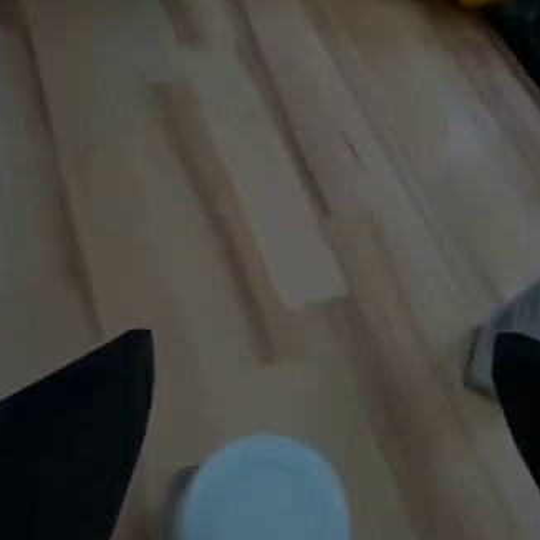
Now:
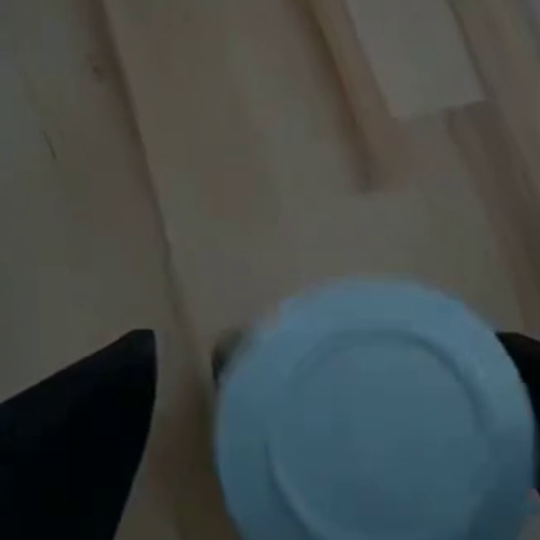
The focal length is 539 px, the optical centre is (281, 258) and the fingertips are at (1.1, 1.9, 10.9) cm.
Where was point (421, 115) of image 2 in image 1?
[305, 306]
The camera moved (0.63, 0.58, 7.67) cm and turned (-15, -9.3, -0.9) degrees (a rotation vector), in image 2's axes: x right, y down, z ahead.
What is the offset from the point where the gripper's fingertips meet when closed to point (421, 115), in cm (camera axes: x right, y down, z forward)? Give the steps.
Match in image 1: (305, 306)
Lens distortion: small
Corrected for the turn = (305, 306) rotated by (15, 9.3, 0.9) degrees = (396, 164)
Disparity in y = 164 - 115 = 49 px
Pixels from centre = 164 - 258 = -94 px
Depth = (focal length · move down - pixels from centre · move ahead) / disparity = (539 · 0.58 - (-94) · 7.67) / 49 = (312.62 - (-720.98)) / 49 = 1033.6 / 49 = 21.1 cm
Right of the camera = (x - centre x) · depth / focal length = (421 - 281) · 21.1 / 539 = 5.5 cm
Down from the camera = (y - centre y) · depth / focal length = (115 - 258) · 21.1 / 539 = -5.6 cm
Offset = (right, down, depth) - fingertips = (5.5, -5.6, 21.1) - (1.1, 1.9, 10.9) = (4.4, -7.5, 10.2) cm
Between the fingers? no
